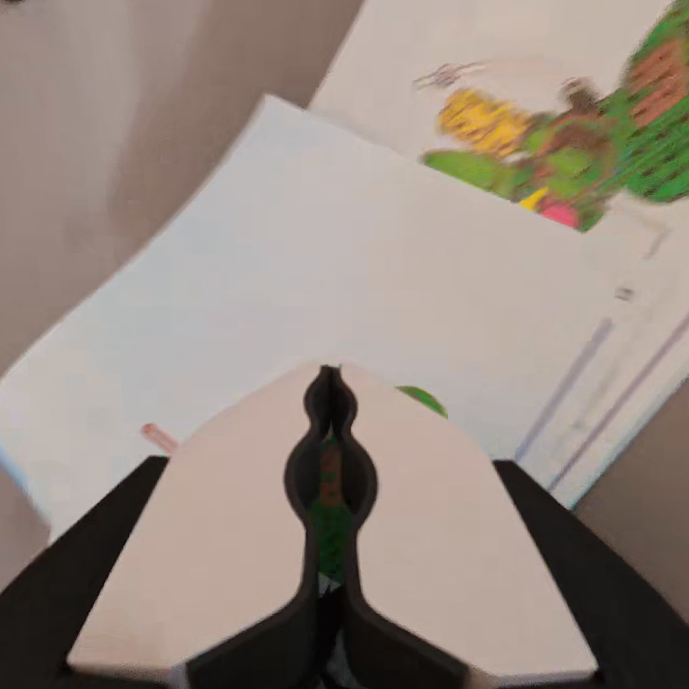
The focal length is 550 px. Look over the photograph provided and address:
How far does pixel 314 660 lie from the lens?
13.6 centimetres

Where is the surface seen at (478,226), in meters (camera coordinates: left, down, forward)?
(-0.034, -0.029, 0.149)

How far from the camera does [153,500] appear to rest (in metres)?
0.08

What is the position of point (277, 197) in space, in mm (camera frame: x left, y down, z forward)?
(21, -44, 179)

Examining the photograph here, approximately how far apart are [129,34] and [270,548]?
21.6cm

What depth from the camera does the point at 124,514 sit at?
80 millimetres

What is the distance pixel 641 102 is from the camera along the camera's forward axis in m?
0.14

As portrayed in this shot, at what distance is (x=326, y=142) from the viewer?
17.4cm

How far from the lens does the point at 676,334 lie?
0.409 feet

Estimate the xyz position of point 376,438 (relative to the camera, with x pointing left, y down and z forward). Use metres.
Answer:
(-0.006, 0.018, 0.099)

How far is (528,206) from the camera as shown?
14.4cm

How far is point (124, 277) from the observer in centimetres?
20.7

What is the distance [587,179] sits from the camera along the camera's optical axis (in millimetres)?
139
